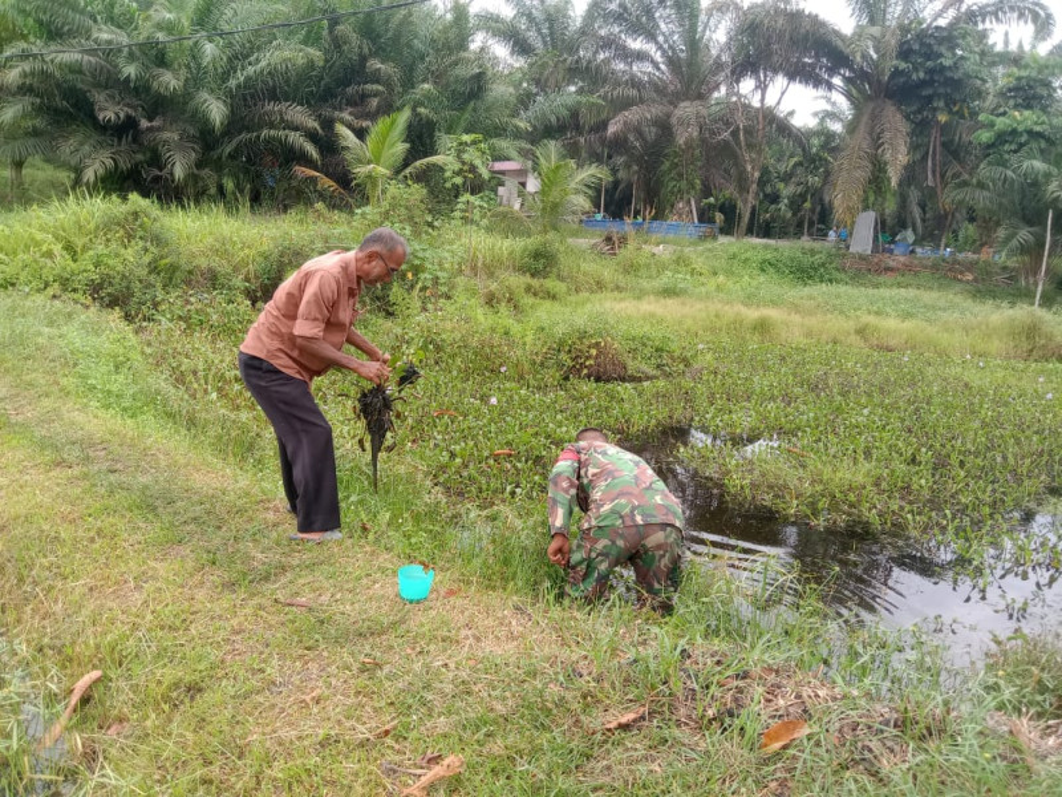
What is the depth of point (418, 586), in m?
3.322
